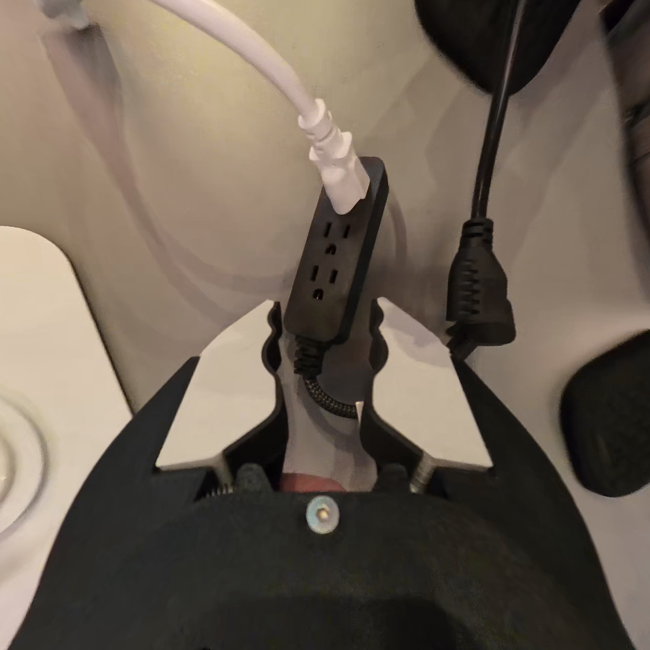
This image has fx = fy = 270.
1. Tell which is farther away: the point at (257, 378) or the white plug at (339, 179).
white plug at (339, 179)
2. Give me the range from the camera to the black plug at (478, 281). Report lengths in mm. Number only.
157
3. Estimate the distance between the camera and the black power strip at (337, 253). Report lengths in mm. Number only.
156
